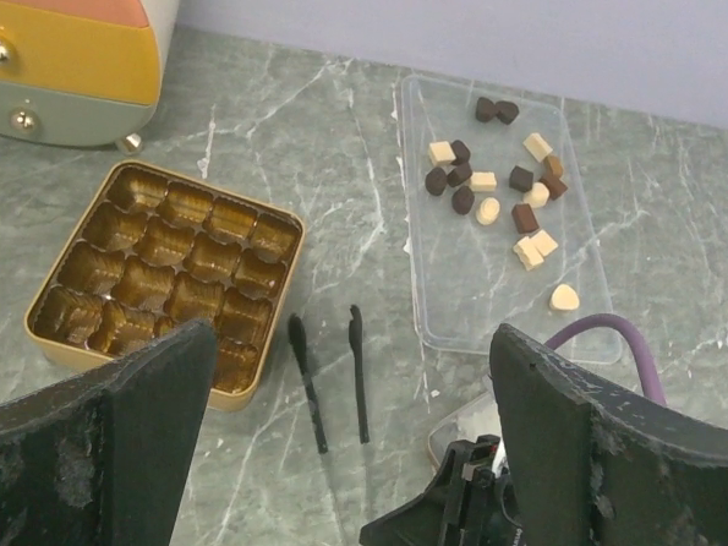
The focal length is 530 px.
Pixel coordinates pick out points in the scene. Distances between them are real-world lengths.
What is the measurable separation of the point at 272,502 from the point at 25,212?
13.67 inches

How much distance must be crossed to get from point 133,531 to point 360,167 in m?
0.55

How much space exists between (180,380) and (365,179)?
1.674 ft

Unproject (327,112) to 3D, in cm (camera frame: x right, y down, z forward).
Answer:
(-4.5, -19.7, 64.5)

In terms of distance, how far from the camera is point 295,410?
1.563 ft

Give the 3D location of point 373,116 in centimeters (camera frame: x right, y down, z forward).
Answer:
(1.3, -19.7, 66.3)

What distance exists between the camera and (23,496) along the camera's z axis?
0.07m

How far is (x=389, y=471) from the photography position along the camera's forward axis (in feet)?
1.56

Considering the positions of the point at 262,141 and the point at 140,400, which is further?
the point at 262,141

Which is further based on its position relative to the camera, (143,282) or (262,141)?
(262,141)

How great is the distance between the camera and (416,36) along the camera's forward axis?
678 mm

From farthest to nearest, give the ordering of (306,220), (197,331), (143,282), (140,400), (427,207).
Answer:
(427,207) > (306,220) > (143,282) > (197,331) > (140,400)

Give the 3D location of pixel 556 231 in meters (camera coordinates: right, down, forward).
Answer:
(0.242, -0.052, 0.659)

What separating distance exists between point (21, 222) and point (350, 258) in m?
0.31

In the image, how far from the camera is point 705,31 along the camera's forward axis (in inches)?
27.18

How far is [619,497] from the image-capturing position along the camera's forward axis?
0.07 metres

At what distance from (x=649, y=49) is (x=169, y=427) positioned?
2.675 ft

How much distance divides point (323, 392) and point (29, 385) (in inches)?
9.54

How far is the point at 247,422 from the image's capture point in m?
0.46

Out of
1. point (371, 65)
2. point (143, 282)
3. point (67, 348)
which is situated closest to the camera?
point (67, 348)

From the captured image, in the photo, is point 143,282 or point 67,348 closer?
point 67,348

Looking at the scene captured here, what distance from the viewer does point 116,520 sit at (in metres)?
0.09

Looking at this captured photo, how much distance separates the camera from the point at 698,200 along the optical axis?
76.4 cm
